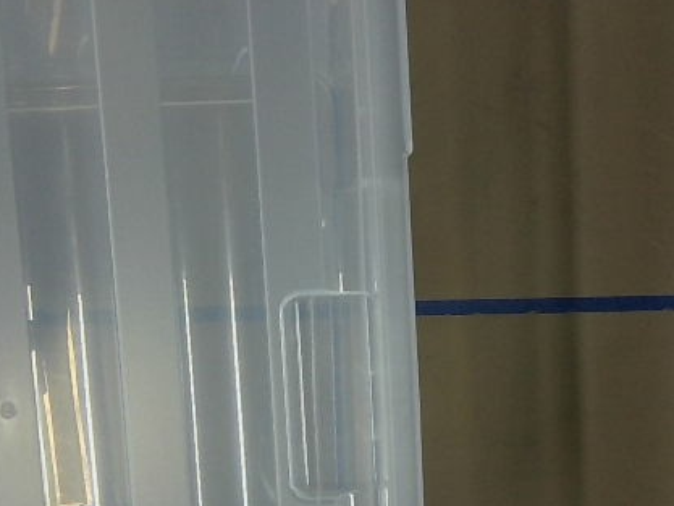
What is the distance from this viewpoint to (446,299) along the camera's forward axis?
483mm

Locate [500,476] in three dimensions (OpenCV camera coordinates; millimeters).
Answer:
(108, 147, 488)

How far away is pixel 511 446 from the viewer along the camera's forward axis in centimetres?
48.7

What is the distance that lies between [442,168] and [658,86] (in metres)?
0.145

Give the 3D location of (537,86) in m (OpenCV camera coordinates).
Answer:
(0.126, -0.104, 0.475)

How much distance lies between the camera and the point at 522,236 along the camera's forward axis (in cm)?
48.0

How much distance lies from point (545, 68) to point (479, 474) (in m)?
0.265

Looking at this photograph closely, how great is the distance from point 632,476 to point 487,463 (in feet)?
0.317

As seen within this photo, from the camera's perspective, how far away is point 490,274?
0.482 meters

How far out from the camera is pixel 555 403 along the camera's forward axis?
48.5 centimetres

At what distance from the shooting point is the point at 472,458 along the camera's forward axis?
1.601 feet

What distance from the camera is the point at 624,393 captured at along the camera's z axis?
1.586ft

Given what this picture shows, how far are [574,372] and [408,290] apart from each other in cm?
21.2

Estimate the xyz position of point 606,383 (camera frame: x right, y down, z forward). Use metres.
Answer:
(0.176, 0.085, 0.483)

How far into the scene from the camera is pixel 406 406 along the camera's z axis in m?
0.325

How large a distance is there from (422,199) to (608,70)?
0.463ft

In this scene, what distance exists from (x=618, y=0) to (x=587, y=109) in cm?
6.8

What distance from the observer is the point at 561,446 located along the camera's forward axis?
486mm
